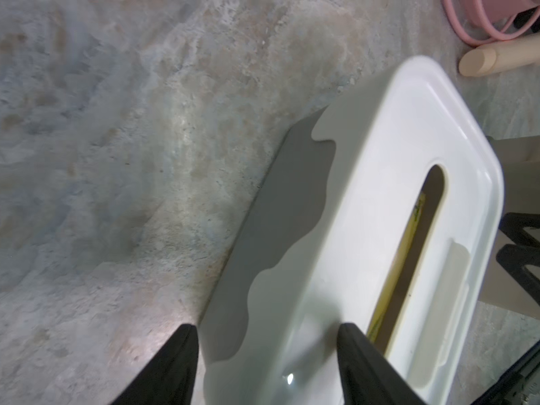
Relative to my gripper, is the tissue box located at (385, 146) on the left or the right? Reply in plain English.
To reach the tissue box, the hand has to go right.
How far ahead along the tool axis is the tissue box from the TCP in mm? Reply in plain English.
The fingertips would draw level with the tissue box after a forward move of 41 millimeters.
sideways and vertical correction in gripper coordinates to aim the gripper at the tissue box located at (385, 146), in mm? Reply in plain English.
The sideways and vertical offset from the gripper's axis to the tissue box located at (385, 146) is 54 millimeters to the right and 64 millimeters up.
